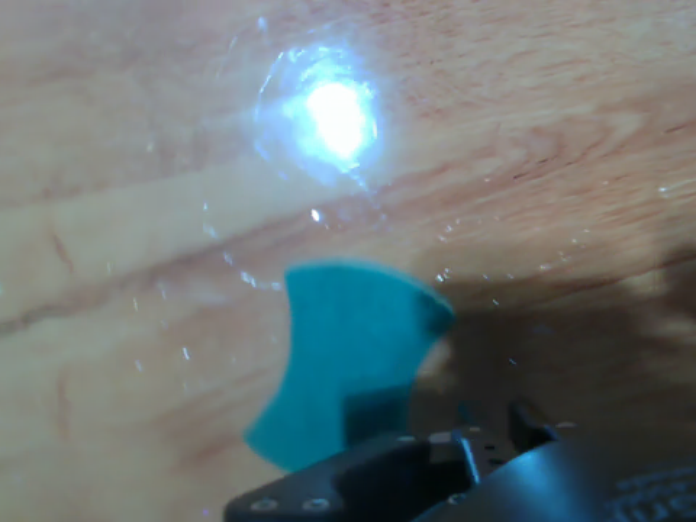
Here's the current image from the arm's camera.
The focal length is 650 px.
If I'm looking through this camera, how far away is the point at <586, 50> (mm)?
About 296 mm
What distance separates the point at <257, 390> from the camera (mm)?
About 320 mm
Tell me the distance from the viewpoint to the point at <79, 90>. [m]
About 0.307 m
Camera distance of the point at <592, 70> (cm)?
About 29.7 cm
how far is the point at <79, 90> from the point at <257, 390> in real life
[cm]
About 16.1 cm
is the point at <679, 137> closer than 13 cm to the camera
No
